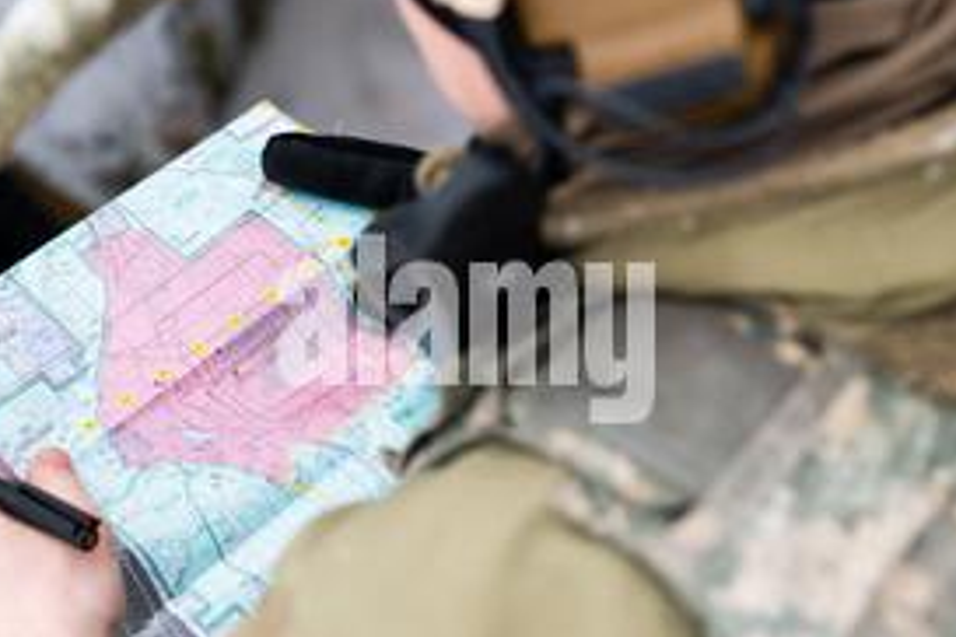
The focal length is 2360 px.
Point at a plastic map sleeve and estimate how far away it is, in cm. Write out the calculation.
Pixel: (190, 379)
Opposite edges: (141, 183), (246, 610)
Span in the image = sqrt((246 - 141)^2 + (610 - 183)^2) = 440 px
True span ≈ 21.0 cm
Depth = focal length * true span / span in the image = 2360 * 21.0 / 440 = 112.6 cm
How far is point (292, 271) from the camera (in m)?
1.155
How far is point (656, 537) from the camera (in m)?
0.803
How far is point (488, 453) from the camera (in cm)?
84.0
